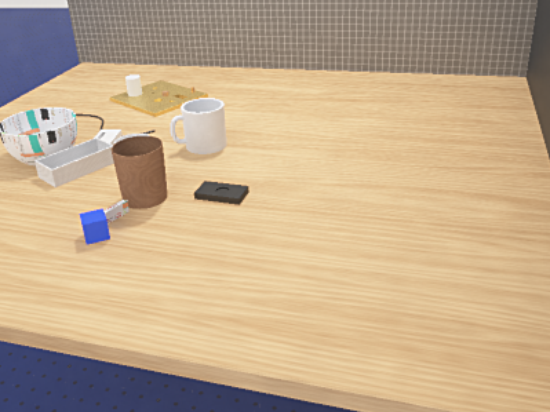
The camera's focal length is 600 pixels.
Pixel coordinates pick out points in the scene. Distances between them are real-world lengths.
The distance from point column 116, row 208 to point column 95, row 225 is 0.07 m.
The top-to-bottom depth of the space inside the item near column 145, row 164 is 0.10 m.
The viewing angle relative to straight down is 60°.
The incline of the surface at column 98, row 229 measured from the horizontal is 89°.
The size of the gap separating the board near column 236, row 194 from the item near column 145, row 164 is 0.05 m.
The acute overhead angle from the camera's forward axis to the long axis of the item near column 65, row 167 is 44°.
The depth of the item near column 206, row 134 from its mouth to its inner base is 0.08 m.
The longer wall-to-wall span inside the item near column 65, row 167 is 0.13 m.
